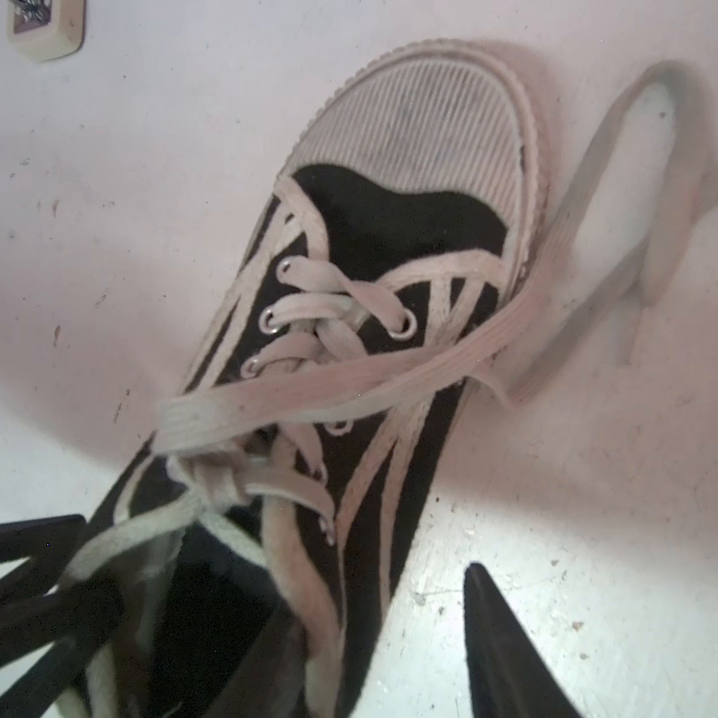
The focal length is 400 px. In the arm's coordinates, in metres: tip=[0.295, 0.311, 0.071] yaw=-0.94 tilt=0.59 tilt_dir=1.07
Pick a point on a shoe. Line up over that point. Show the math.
Shoe: at (333, 337)
Going straight down, the gripper lands at: (445, 511)
Error right in the picture ≈ -0.028 m
Error up in the picture ≈ 0.059 m
Picture right, in the arm's axes = (cos(yaw), sin(yaw)) = (cos(-0.94), sin(-0.94)) = (0.590, -0.808)
Picture up, in the arm's axes = (-sin(yaw), cos(yaw)) = (0.808, 0.590)
Move = error right · picture right + error up · picture up = -0.028 · (0.590, -0.808) + 0.059 · (0.808, 0.590) = (0.031, 0.057) m
Goal = tip + move = (0.295, 0.311) + (0.031, 0.057) = (0.326, 0.368) m
Distance to move = √(0.031² + 0.057²) = 0.065 m
Already lined up (within 0.02 m)? 0.065 ≥ 0.02, so no
